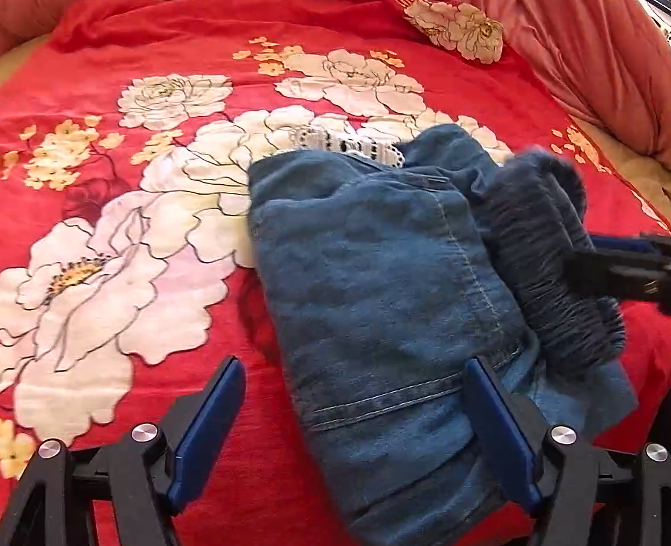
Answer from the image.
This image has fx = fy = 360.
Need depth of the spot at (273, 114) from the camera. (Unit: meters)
0.272 m.
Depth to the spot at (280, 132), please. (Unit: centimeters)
25.7 cm.
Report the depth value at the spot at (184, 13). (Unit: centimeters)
37.1 cm.
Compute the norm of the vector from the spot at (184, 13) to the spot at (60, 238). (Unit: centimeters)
40.4 cm.
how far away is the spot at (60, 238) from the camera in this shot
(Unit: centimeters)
16.3 cm.
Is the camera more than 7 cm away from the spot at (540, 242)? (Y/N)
Y.
